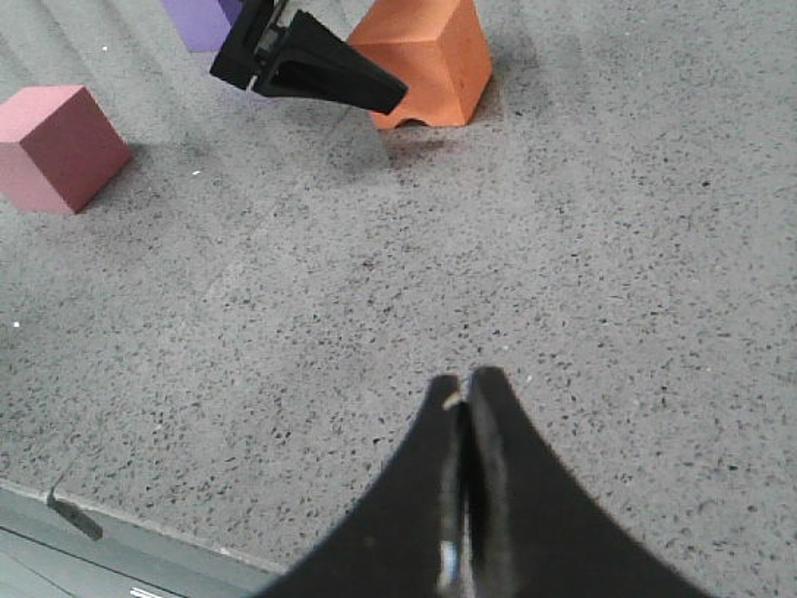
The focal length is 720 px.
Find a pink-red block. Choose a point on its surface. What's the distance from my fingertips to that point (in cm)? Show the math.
Where the fingertips would meet: pixel (482, 427), depth ≈ 11.7 cm
Pink-red block: pixel (63, 150), depth ≈ 45.4 cm
Forward = object depth − fingertip depth = 45.4 − 11.7 = 33.7 cm
Right of the fingertips ≈ -25.3 cm
Down from the fingertips ≈ -8.1 cm
Total distance = √(forward² + right² + down²) = √(33.7² + (-25.3)² + (-8.1)²) = 42.9 cm
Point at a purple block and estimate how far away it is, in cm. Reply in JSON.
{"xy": [202, 12], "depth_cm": 58.4}
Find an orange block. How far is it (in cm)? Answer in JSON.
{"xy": [425, 34], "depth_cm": 39.8}
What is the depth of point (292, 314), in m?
0.35
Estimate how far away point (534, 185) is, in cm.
37.6
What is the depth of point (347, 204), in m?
0.40
